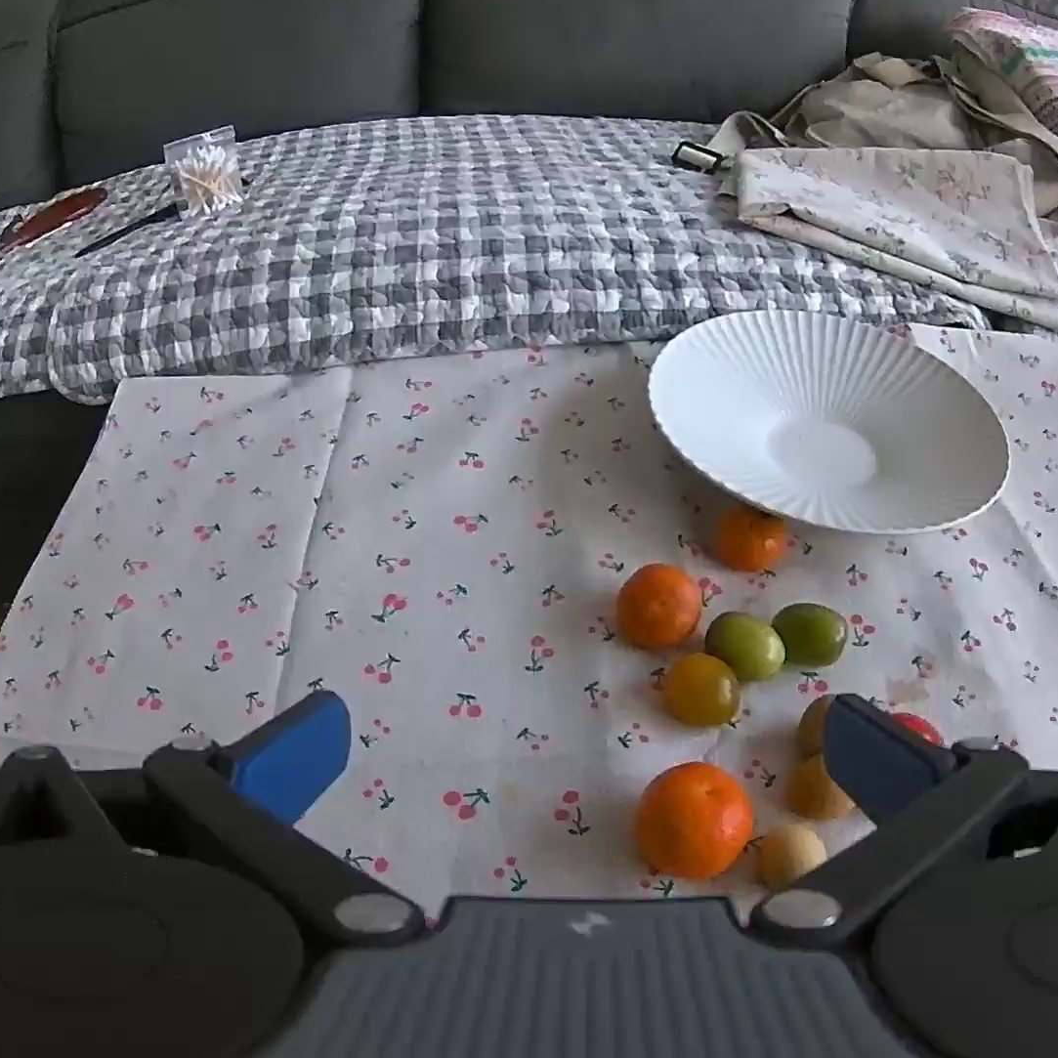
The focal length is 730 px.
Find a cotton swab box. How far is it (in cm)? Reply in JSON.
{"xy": [202, 172], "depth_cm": 55.1}
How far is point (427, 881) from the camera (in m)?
0.24
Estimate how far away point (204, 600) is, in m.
0.34
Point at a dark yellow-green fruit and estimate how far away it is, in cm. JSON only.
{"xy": [699, 691], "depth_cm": 28.6}
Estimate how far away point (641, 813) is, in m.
0.24
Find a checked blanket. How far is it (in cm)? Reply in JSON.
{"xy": [448, 243], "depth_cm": 49.4}
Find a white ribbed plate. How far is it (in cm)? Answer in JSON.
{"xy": [832, 378], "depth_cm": 45.0}
